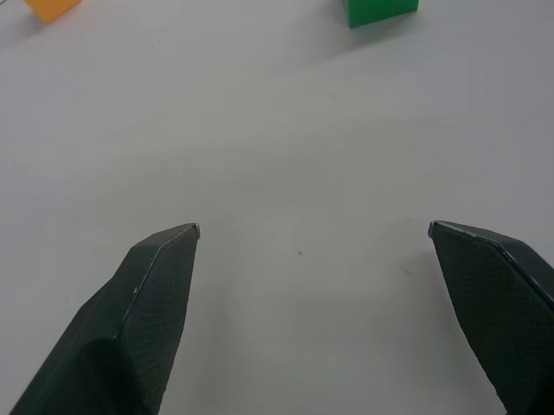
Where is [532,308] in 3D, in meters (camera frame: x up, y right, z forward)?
(-0.018, 0.047, 0.062)

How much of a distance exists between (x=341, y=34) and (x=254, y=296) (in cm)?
12.6

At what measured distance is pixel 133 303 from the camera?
0.060 meters

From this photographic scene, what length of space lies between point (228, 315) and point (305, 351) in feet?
0.084

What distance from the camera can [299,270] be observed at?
0.108 meters

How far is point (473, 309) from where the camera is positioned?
8.0 centimetres

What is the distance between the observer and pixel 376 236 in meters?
0.107

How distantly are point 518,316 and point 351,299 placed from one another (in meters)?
0.043

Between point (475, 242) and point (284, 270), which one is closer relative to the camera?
point (475, 242)

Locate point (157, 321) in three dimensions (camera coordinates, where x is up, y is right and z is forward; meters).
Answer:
(-0.023, -0.024, 0.069)

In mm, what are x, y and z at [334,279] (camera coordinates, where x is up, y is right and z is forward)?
(-22, 18, 104)

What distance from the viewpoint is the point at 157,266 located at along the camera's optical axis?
7.0 centimetres

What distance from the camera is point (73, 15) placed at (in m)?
0.249

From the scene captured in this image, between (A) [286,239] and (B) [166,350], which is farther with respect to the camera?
(A) [286,239]

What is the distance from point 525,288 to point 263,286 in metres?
0.068

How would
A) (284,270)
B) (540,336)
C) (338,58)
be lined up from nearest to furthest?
(540,336) → (284,270) → (338,58)

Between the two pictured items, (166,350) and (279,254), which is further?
(279,254)

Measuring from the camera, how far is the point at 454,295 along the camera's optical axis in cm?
8.7

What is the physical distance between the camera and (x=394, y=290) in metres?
0.099

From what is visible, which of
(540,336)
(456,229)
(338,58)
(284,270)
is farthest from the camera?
(338,58)

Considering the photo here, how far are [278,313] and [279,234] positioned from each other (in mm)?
26

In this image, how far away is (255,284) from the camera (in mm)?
108
